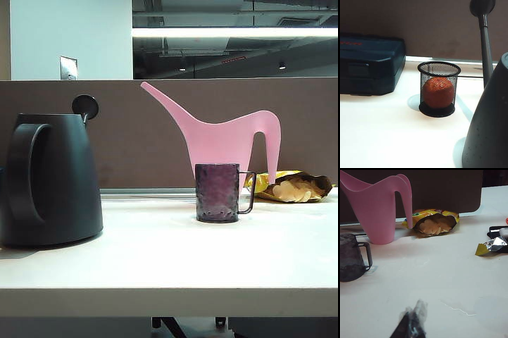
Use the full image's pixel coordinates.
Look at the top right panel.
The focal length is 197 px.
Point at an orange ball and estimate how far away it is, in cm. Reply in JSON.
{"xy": [438, 89], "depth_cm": 40.1}
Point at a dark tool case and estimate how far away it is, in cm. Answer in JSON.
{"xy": [353, 63], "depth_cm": 44.0}
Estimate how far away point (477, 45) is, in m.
0.72
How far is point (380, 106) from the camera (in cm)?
44.7
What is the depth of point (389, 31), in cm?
67.1
